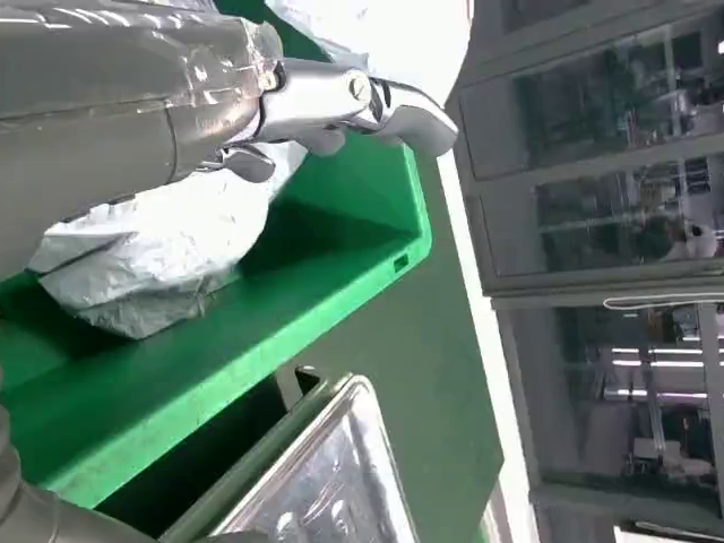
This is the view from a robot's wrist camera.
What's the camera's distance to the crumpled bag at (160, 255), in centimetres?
23.0 cm
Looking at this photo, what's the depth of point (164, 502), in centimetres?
28.1 cm
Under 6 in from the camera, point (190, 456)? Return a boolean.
False
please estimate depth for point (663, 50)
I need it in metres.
2.176 m
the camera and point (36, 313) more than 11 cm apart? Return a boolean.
True
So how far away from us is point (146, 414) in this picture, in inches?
6.7 in
